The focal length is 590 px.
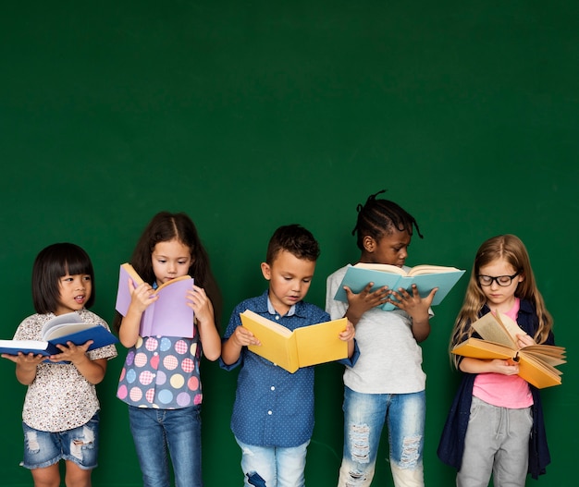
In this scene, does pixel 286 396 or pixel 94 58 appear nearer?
pixel 286 396

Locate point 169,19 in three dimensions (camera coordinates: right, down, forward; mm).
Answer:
(-552, -1032, 2730)

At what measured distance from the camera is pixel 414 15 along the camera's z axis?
2789 millimetres

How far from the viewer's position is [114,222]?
2723 mm

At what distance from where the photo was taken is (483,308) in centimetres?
243

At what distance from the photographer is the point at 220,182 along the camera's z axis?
2.75 m

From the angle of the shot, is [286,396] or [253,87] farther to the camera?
[253,87]

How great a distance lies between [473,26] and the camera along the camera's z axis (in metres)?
2.80

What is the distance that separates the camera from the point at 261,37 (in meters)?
2.75

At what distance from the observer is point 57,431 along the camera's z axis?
221 centimetres

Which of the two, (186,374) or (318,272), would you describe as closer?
(186,374)

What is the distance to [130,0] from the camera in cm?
273

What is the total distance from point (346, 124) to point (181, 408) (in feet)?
4.81

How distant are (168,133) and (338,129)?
31.0 inches

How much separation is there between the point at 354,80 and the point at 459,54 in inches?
20.2

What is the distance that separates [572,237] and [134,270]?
201 cm

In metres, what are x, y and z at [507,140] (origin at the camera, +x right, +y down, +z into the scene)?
(1.03, -0.49, 2.81)

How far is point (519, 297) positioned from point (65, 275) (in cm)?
185

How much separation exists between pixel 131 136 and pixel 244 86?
1.87 feet

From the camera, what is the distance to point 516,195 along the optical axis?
2.81 metres

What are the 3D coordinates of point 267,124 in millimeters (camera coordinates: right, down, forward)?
(-101, -556, 2760)
